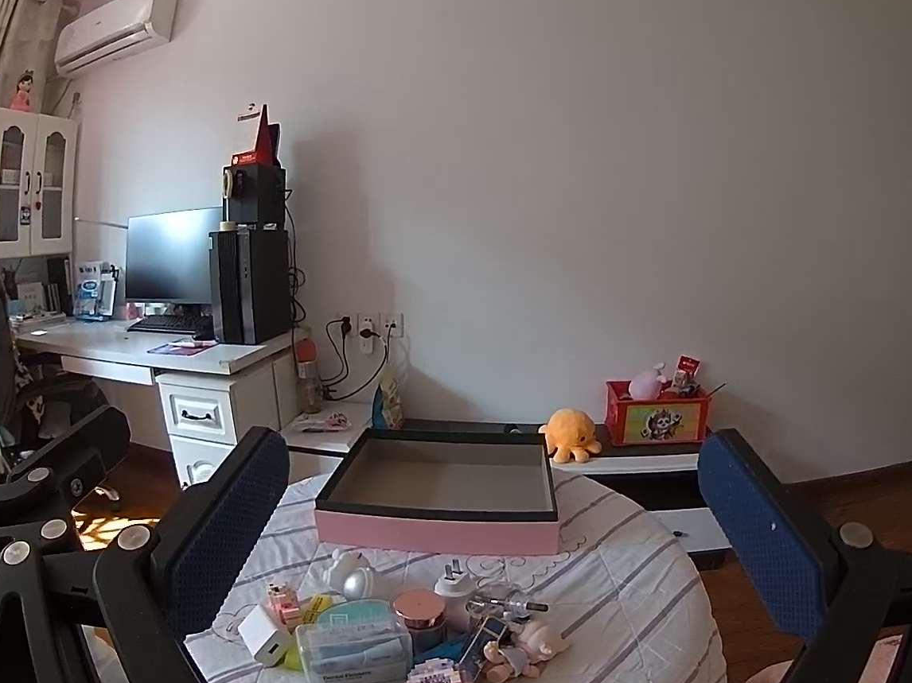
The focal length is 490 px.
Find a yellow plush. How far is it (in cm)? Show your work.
Position in the image: (567, 432)
Edge pixels: (560, 409), (581, 462)
Size in pixels = sqrt((581 - 560)**2 + (462 - 409)**2) = 57 px
Physical size ~ 17.7 cm
Distance = focal length * physical size / size in pixels = 490 * 17.7 / 57 = 152.2 cm
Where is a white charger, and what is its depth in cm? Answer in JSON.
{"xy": [266, 638], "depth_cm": 30.5}
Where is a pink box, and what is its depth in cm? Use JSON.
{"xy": [403, 490], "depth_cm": 64.5}
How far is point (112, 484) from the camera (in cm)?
161.5
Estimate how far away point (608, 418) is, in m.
1.661
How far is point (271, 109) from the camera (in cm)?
171.7
